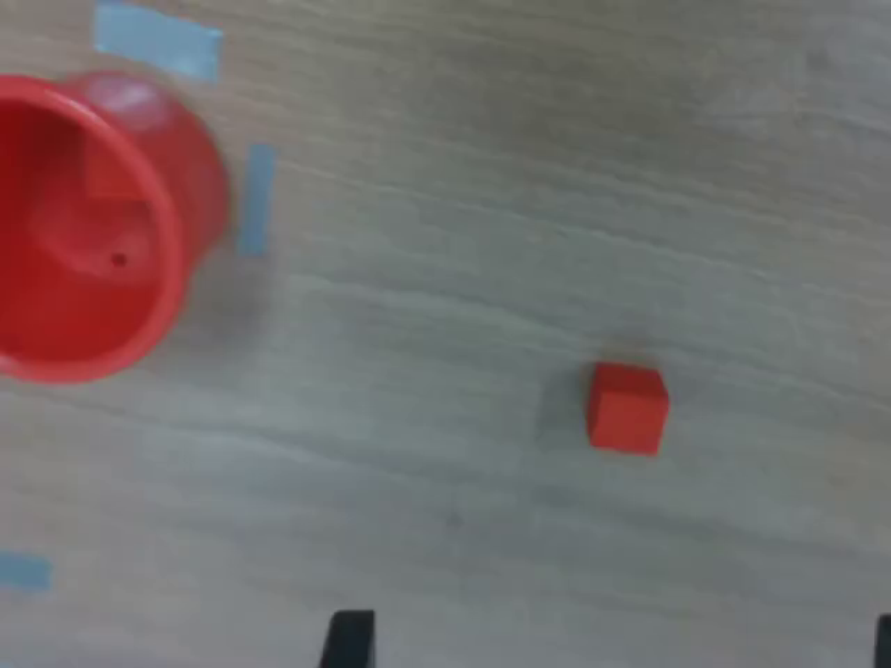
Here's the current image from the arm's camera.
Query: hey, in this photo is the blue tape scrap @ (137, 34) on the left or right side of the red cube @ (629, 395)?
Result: left
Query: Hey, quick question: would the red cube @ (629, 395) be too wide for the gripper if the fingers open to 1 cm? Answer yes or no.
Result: yes
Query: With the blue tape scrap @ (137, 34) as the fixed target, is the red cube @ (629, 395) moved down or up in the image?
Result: up
